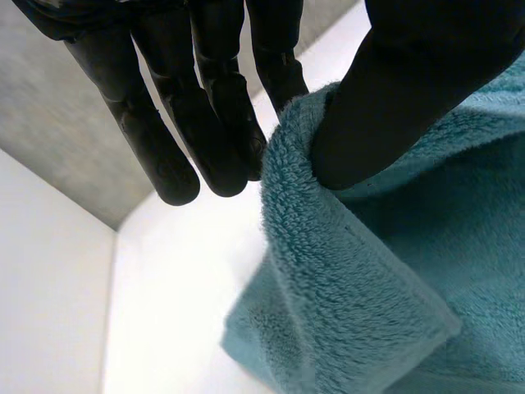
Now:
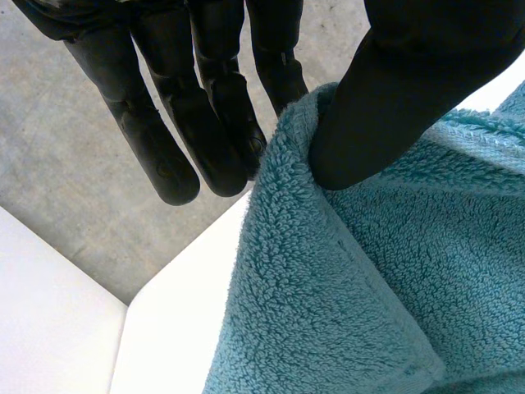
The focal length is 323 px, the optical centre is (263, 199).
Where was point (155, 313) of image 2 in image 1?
[144, 234]
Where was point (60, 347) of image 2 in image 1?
[60, 260]
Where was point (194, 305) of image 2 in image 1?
[181, 223]
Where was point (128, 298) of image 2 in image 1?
[116, 224]
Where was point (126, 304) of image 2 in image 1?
[115, 230]
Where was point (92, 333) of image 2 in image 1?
[87, 251]
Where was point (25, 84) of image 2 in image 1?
out of view
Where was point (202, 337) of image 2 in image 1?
[190, 248]
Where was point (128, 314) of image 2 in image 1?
[118, 240]
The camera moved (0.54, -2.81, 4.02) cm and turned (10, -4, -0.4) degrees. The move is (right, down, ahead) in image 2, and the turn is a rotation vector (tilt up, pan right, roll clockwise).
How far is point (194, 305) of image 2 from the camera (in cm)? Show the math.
In image 1: (181, 223)
Lens distortion: small
Corrected for the turn = (181, 223) rotated by (-10, 4, 0.4) degrees = (202, 280)
Parallax in y = 280 - 305 = -25 px
Pixels from centre = 280 - 199 = 81 px
Depth = (focal length * move down - pixels from centre * move ahead) / parallax = (323 * (-2.81) - 81 * 4.02) / (-25) = (-907.63 - 325.62) / (-25) = -1233.25 / (-25) = 49.3 cm
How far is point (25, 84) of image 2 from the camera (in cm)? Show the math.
In image 1: out of view, so can't triangulate
Depth by eye ~ 52.7 cm
